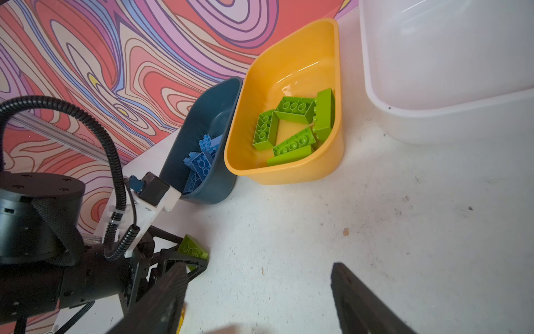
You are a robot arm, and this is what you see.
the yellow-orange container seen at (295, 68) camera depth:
35.5 centimetres
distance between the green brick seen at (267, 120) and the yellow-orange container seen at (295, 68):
11.9 centimetres
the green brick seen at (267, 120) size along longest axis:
7.3 centimetres
